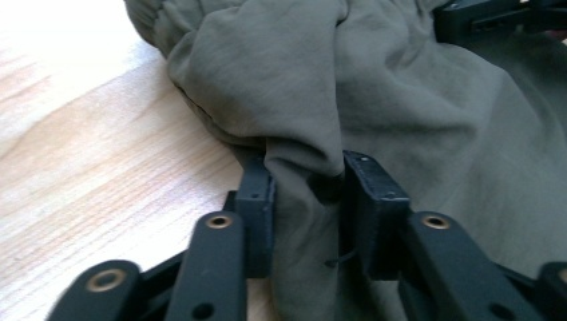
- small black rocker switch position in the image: not in the image
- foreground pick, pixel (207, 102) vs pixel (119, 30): pixel (207, 102)
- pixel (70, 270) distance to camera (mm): 90
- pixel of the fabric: (301, 100)
